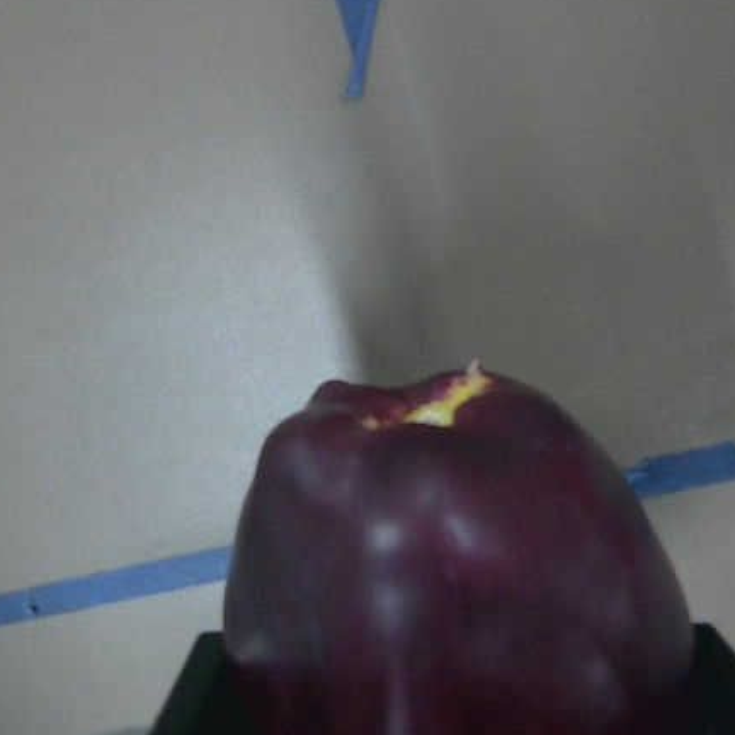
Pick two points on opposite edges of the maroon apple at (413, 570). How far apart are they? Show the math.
True size ≈ 7.8 cm
Opposite edges: (232, 570), (672, 570)
Apparent size = 672 - 232 = 440 px
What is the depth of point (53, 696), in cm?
23.4
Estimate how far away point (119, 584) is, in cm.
21.5
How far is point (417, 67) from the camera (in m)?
0.158
